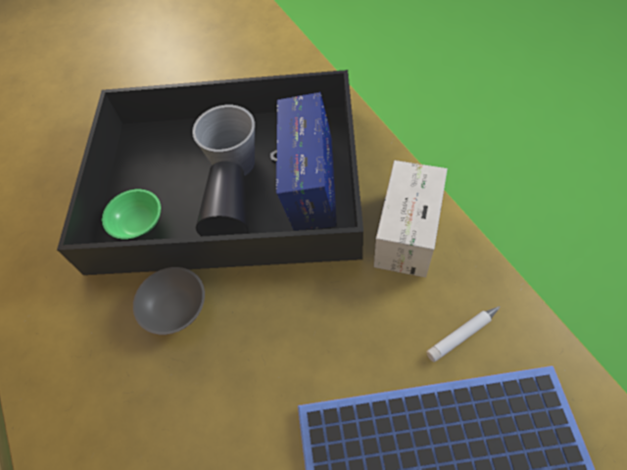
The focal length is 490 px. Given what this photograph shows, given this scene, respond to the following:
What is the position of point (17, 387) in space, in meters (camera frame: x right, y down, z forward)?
(-0.379, 0.195, 0.621)

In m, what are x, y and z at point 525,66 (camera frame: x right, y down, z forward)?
(0.840, -0.671, 1.971)

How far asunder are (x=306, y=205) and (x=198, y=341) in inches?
8.94

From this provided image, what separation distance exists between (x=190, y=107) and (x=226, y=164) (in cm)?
18.1

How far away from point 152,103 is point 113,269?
29.6 cm

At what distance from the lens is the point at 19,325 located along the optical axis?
0.666 metres

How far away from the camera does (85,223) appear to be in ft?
2.304

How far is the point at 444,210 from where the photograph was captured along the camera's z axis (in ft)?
2.349

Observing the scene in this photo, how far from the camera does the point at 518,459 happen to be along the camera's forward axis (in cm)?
52.7

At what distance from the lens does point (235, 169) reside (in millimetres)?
706

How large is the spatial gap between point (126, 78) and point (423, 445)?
2.615 feet

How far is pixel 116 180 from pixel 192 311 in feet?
0.914

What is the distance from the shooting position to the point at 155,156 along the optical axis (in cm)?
80.5

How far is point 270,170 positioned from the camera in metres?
0.772

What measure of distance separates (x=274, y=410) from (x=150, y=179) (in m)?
0.416

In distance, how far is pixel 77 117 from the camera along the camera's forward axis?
87.0 centimetres

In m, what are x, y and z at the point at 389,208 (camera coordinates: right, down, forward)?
(0.097, -0.035, 0.632)

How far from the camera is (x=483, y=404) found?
55.8 cm
